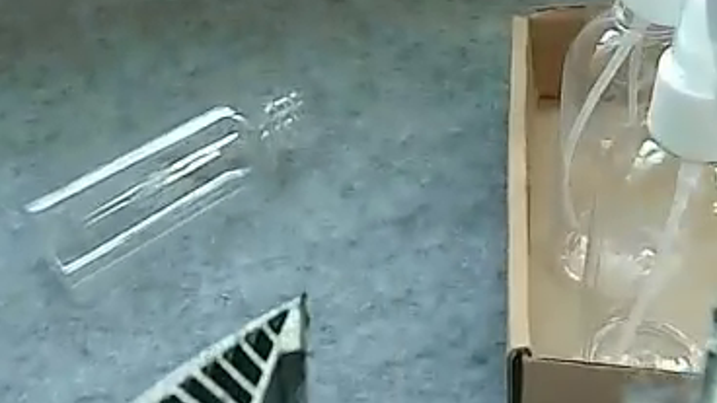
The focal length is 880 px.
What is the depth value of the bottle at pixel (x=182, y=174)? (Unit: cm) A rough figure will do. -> Somewhere near 35 centimeters.
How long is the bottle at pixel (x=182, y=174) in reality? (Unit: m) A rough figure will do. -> around 0.11 meters
